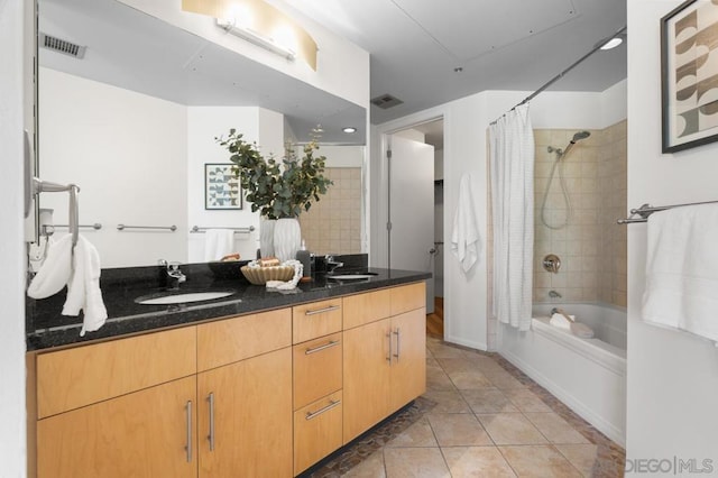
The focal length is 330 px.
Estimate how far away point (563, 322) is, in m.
2.51
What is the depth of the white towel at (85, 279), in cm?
74.7
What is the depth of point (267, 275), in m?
1.58
